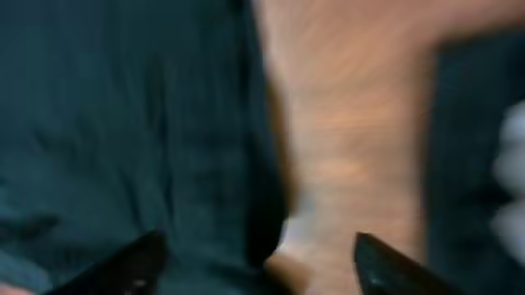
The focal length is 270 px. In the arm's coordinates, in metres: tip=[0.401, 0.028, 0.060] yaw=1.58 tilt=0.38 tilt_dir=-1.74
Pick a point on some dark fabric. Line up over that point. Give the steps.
Dark fabric: pixel (137, 155)
Spot straight below the gripper: (305, 165)
Offset right in the picture ~ -0.133 m
Offset up in the picture ~ -0.015 m, after correcting for the viewing angle (in raw pixels, the point is above the landing spot)
Picture right, in the arm's axes = (cos(yaw), sin(yaw)) = (cos(1.58), sin(1.58)) = (-0.009, 1.000)
Picture up, in the arm's axes = (-sin(yaw), cos(yaw)) = (-1.000, -0.009)
Move = offset right * picture right + offset up * picture up = -0.133 * (-0.009, 1.000) + (-0.015) * (-1.000, -0.009) = (0.016, -0.133) m
Goal = tip + move = (0.401, 0.028) + (0.016, -0.133) = (0.417, -0.105) m
Distance to move = sqrt(0.016**2 + (-0.133)**2) = 0.134 m
Lined up already (within 0.02 m)? 0.134 >= 0.02, so no
